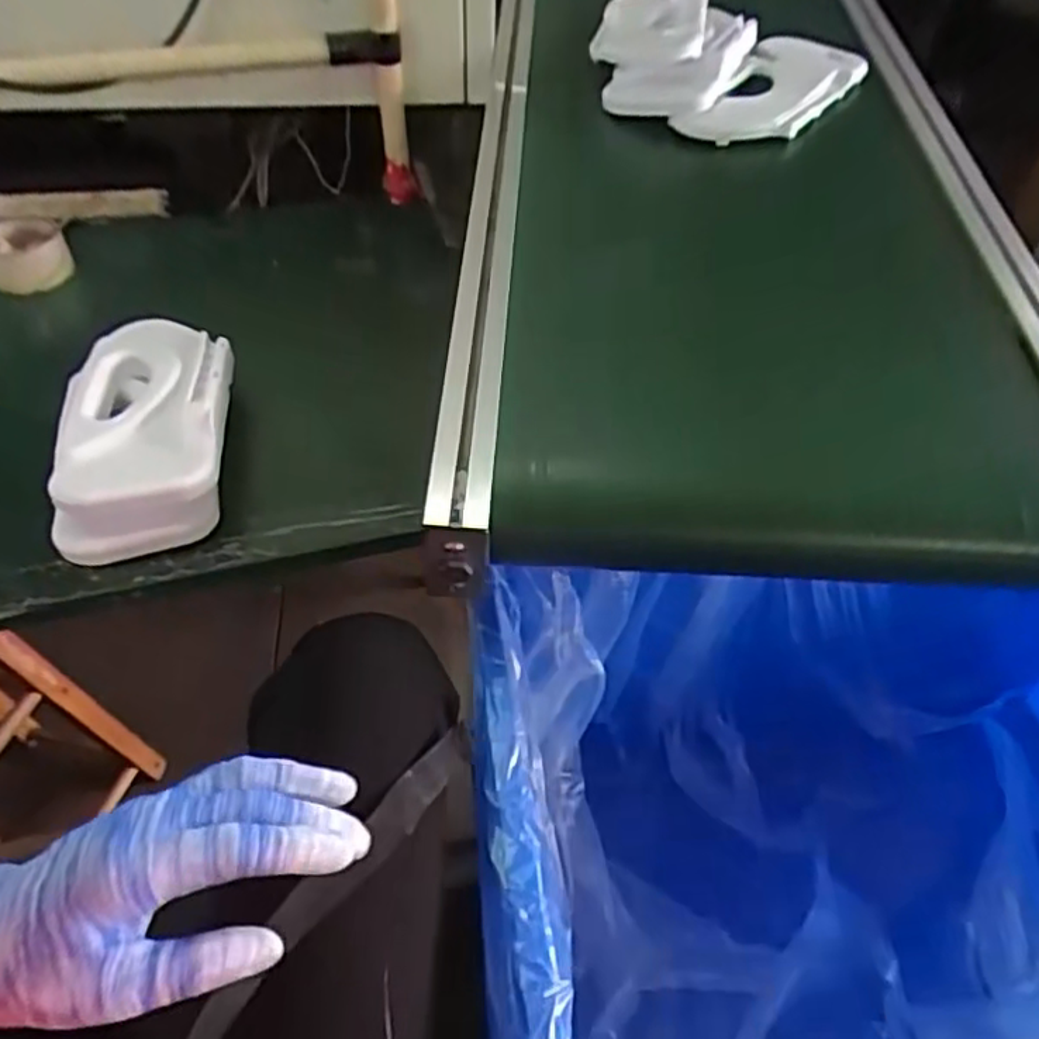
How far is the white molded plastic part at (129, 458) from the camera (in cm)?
66.4
